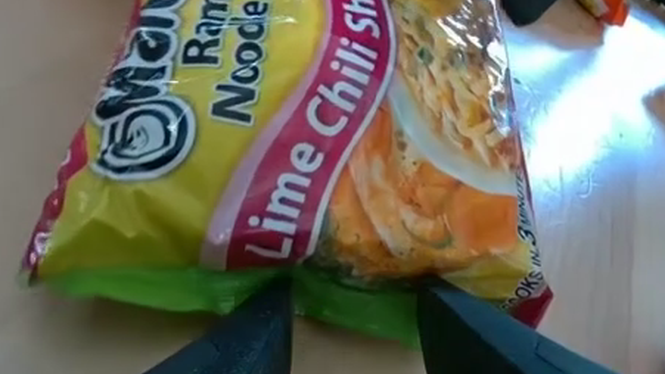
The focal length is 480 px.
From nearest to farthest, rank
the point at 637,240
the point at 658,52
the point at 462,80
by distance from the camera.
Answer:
the point at 462,80, the point at 637,240, the point at 658,52

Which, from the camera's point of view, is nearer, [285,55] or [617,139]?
[285,55]

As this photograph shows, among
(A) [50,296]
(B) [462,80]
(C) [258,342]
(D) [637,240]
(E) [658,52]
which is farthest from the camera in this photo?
(E) [658,52]

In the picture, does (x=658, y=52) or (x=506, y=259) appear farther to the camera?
(x=658, y=52)

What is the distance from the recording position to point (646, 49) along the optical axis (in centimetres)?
34.2

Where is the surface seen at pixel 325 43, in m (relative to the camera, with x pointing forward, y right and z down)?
(0.120, -0.002, -0.036)

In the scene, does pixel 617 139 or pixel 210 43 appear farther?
pixel 617 139

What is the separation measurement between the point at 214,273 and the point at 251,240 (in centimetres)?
1.2

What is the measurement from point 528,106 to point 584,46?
0.108 meters

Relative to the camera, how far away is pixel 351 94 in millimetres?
116

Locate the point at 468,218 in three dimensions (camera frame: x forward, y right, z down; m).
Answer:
(0.113, 0.031, 0.007)

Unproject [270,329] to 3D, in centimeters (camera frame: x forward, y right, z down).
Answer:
(7.7, -1.0, 2.3)

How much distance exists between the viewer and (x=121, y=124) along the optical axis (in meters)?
0.098

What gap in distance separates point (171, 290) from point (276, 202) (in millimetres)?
28

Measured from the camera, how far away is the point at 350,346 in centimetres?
12.1

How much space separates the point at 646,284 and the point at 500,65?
0.358ft

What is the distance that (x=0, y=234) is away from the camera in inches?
3.88

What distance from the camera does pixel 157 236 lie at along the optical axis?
90mm

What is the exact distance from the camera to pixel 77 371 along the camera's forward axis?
0.091m

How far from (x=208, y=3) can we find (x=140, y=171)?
0.171 feet

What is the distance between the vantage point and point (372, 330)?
0.376 ft

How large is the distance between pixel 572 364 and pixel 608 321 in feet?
0.389

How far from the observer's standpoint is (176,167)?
0.309 ft
